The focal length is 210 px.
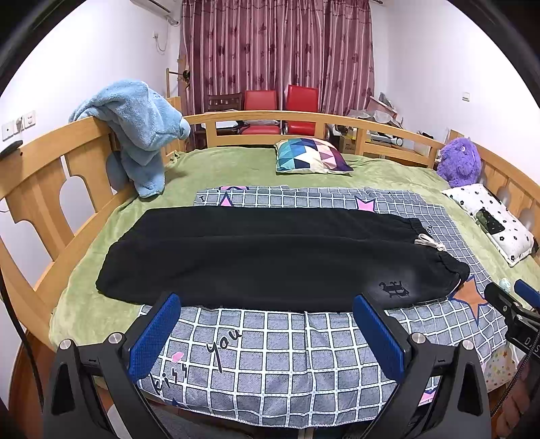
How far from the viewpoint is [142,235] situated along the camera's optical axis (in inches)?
20.46

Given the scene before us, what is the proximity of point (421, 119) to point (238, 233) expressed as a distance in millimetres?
2150

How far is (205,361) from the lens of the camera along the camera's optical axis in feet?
0.919

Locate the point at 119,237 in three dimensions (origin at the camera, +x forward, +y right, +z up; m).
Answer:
(0.493, -0.428, -0.010)

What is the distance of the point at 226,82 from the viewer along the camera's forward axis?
194.2cm

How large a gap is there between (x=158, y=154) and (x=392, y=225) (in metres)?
0.958

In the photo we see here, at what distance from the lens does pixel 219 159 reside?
1043 millimetres

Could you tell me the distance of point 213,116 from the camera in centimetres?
105.7

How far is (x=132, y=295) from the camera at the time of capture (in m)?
0.359

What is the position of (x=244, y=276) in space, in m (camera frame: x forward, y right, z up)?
(0.419, -0.047, -0.087)

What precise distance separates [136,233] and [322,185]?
2.331 ft

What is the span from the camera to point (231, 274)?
1.383 feet

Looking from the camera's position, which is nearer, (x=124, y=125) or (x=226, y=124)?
(x=124, y=125)

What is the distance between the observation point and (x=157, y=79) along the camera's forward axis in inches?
56.09

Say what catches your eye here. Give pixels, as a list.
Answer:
- thin black cable (20, 333)

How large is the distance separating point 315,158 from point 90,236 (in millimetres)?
975

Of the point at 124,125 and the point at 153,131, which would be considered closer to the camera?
the point at 124,125

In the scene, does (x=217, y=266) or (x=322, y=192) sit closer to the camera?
(x=217, y=266)
